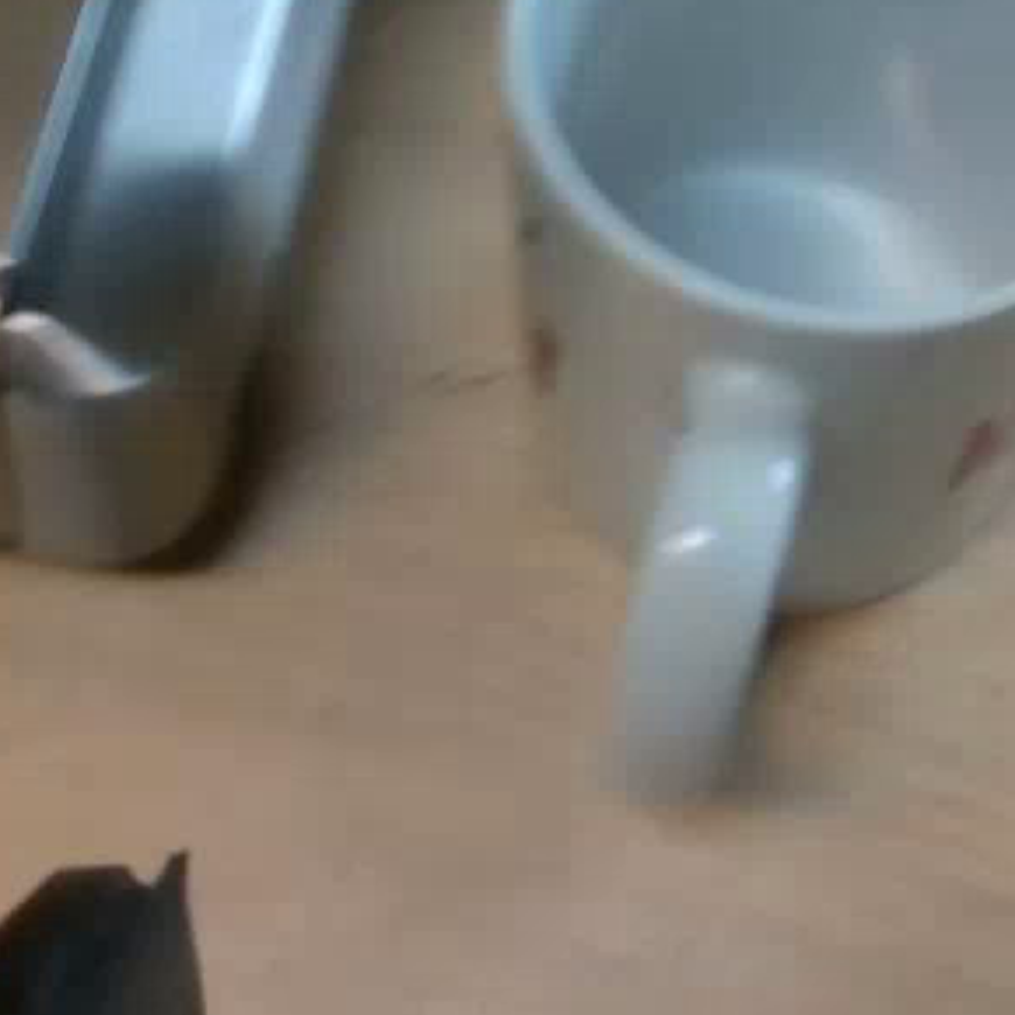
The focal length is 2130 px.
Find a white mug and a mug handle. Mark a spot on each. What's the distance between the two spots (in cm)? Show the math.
White mug: pixel (845, 61), depth ≈ 31.4 cm
Mug handle: pixel (722, 526), depth ≈ 24.4 cm
Offset across the image ≈ 7.1 cm
Depth offset = 31.4 - 24.4 = 7.0 cm
Straight-line distance = √(offset across the image² + depth offset²) = √(7.1² + 7.0²) = 10.0 cm
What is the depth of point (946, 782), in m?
0.318
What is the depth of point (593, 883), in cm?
31.0
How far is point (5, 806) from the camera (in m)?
0.311
